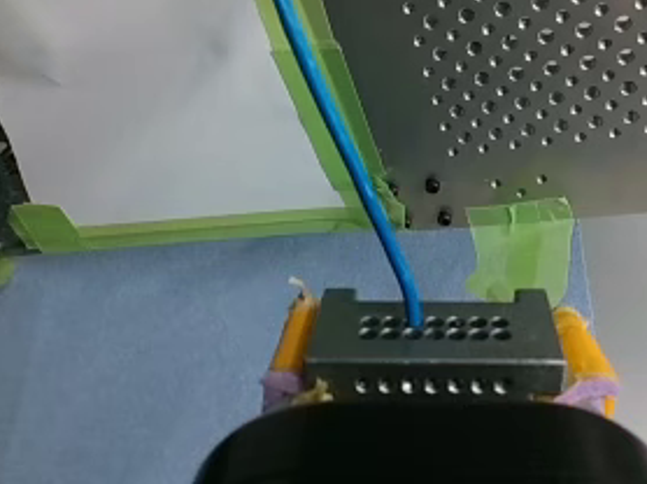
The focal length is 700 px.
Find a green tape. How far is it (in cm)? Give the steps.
Position in the image: (524, 231)
Edges: (478, 252), (569, 252)
Span in the image = 569 - 478 = 91 px
Physical span: about 6.7 cm
Distance from the camera = focal length * physical span / span in the image = 700 * 6.7 / 91 = 51.5 cm
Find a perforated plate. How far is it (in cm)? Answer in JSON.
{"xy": [638, 68], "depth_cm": 38.8}
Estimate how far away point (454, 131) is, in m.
0.439
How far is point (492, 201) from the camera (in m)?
0.475
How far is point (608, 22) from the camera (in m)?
0.372
